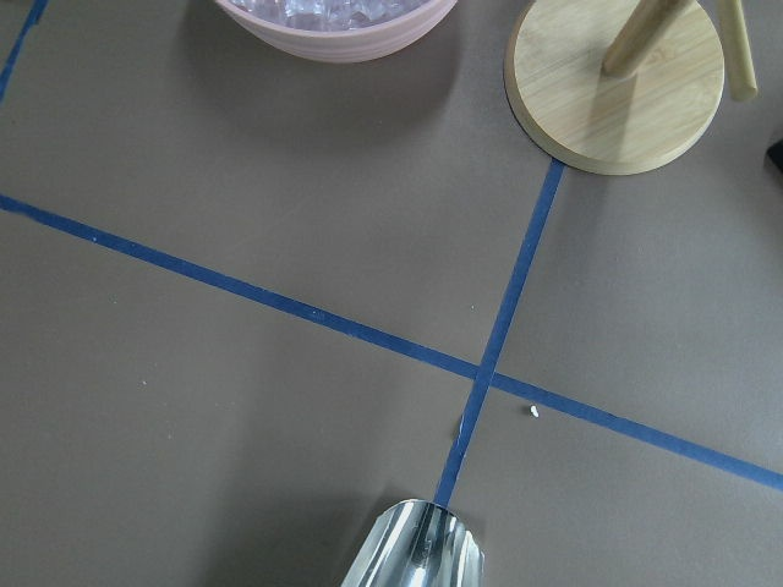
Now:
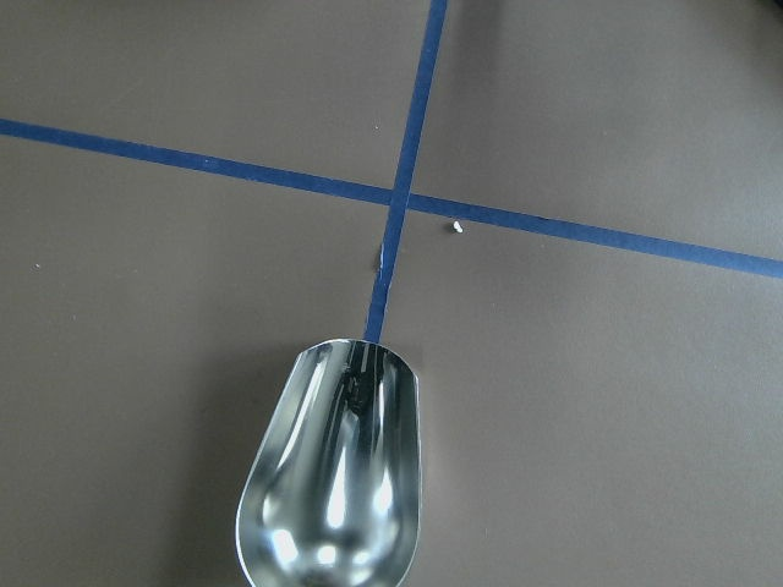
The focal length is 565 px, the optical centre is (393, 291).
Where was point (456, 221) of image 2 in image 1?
[534, 405]
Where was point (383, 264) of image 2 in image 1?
[461, 434]
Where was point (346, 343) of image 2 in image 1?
[422, 504]
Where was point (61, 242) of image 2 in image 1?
[169, 365]
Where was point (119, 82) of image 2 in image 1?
[246, 227]
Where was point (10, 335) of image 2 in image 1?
[107, 443]
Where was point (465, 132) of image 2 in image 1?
[552, 324]
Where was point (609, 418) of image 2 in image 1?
out of view
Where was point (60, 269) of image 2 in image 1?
[164, 389]
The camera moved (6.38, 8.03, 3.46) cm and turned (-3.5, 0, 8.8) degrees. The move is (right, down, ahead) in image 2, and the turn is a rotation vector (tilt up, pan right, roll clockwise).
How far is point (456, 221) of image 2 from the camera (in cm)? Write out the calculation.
In image 1: (534, 405)
Lens distortion: small
Without the rotation = (534, 405) rotated by (3.5, 0, -8.8) degrees = (546, 347)
Shift in y = 347 − 221 = 126 px
Pixels from centre = 347 − 291 = 56 px
Depth = (focal length × move down − pixels from centre × move ahead) / shift = (565 × 8.03 − 56 × 3.46) / 126 = (4536.95 − 193.76) / 126 = 4343.19 / 126 = 34.5 cm
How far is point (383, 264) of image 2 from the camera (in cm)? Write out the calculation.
In image 1: (461, 434)
Lens distortion: small
Without the rotation = (461, 434) rotated by (3.5, 0, -8.8) degrees = (478, 386)
Shift in y = 386 − 264 = 122 px
Pixels from centre = 386 − 291 = 95 px
Depth = (focal length × move down − pixels from centre × move ahead) / shift = (565 × 8.03 − 95 × 3.46) / 122 = (4536.95 − 328.7) / 122 = 4208.25 / 122 = 34.5 cm
